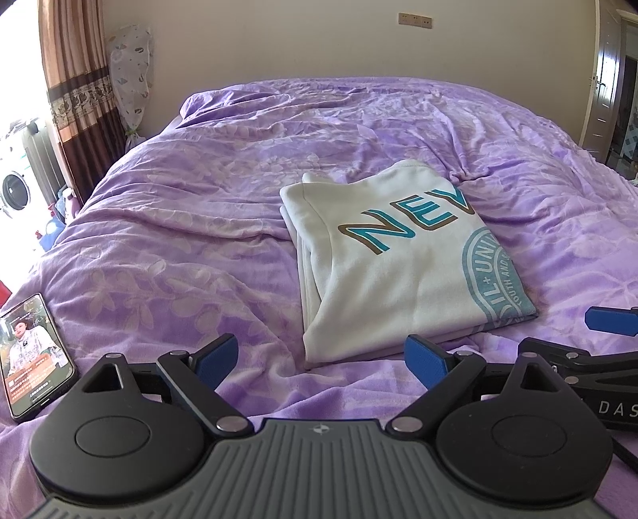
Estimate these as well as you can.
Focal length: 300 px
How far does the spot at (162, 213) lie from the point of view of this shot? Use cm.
34 cm

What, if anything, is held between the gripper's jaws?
Nothing.

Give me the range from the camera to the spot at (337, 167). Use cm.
53 cm

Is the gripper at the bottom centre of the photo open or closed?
The gripper is open.

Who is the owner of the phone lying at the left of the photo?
The photo cannot show who owns the phone.

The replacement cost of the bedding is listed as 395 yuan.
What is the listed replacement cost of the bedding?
395 yuan.

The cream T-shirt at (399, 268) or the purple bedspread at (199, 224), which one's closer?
the cream T-shirt

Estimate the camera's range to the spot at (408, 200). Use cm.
40 cm

